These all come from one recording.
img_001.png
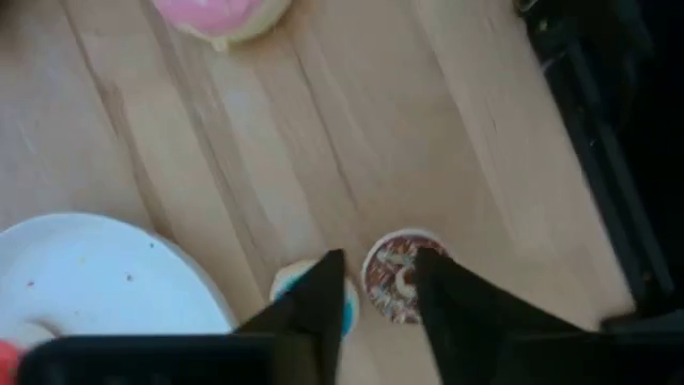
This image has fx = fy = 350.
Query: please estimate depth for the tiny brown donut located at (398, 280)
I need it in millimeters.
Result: ~174 millimetres
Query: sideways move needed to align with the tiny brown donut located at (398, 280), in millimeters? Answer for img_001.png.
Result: right by 16 millimetres
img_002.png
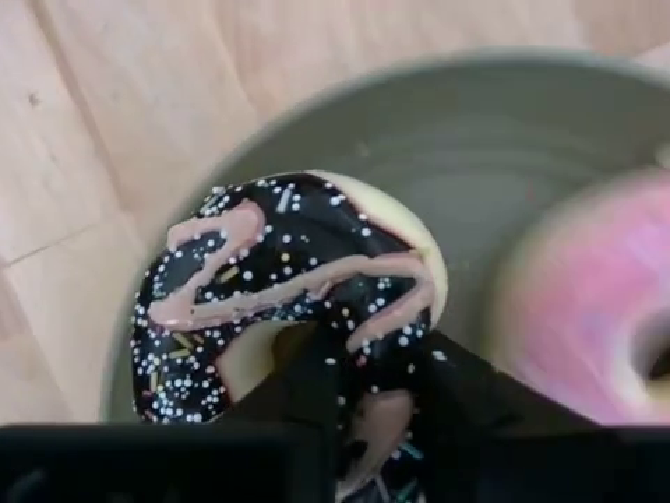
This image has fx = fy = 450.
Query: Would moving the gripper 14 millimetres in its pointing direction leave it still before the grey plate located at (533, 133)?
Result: yes
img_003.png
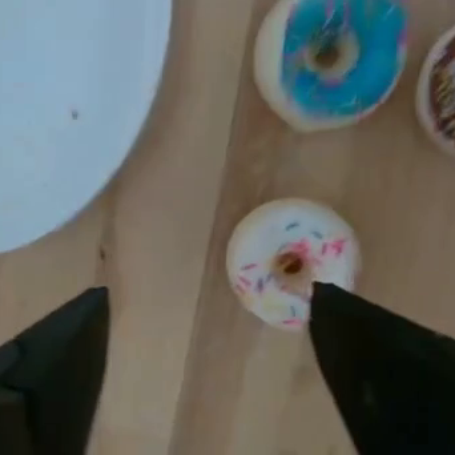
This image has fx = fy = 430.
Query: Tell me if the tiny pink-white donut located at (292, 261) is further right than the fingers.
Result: yes
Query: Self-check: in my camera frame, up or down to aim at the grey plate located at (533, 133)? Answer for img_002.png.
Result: up
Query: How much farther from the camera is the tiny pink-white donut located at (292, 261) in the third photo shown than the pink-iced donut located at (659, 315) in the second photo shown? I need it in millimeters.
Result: 59 millimetres
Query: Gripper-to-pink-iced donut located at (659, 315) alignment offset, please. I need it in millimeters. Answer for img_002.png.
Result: right by 72 millimetres, then up by 2 millimetres
